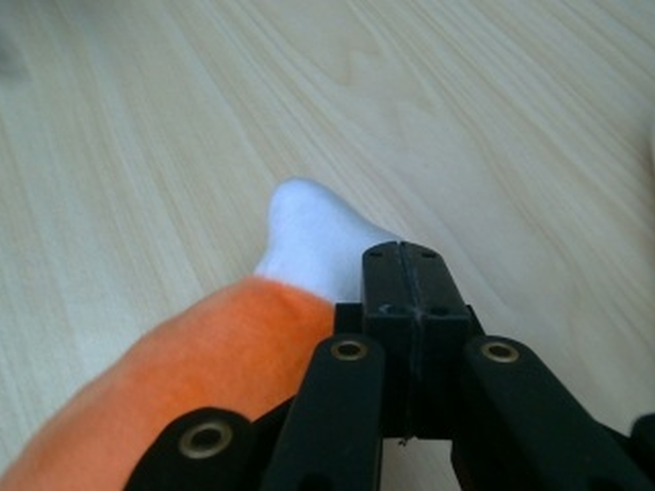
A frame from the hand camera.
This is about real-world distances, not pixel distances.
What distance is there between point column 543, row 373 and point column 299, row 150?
roughly 13.3 cm

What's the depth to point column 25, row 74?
Around 20.1 cm.

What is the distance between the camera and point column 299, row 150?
The camera is 17.6 cm from point column 299, row 150.

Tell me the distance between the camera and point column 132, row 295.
Maybe 15.1 cm.

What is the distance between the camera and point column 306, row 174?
About 17.0 cm.

